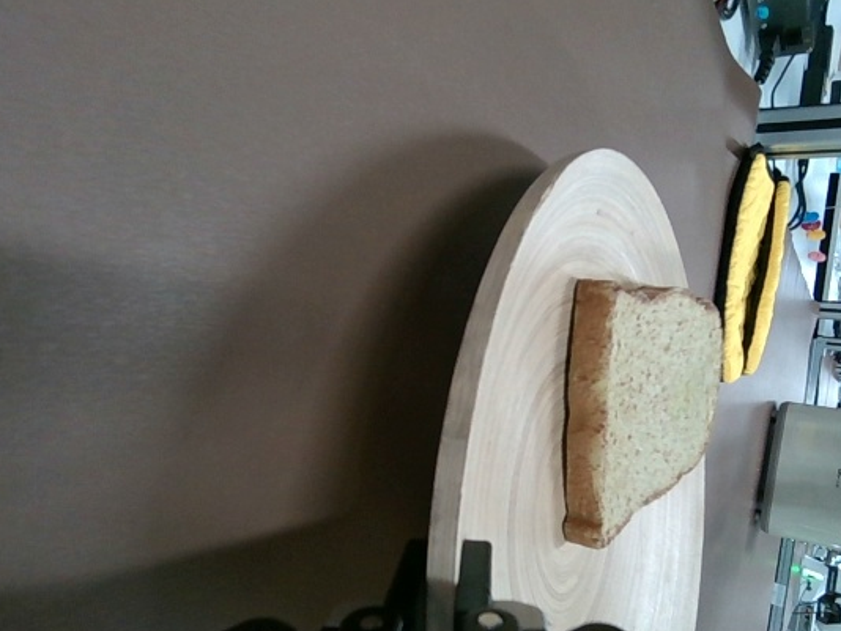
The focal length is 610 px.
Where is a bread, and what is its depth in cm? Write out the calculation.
Position in the image: (644, 400)
Edges: (632, 514), (649, 287)
Apparent size = √((649 − 632)² + (514 − 287)²) = 228 px
True size ≈ 10.9 cm
Distance = focal length × true size ÷ apparent size = 610 × 10.9 ÷ 228 = 29.2 cm
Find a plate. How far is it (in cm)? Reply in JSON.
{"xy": [518, 411], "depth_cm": 23.1}
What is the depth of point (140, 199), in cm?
12.6
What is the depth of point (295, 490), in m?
0.169
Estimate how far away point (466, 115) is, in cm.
21.7
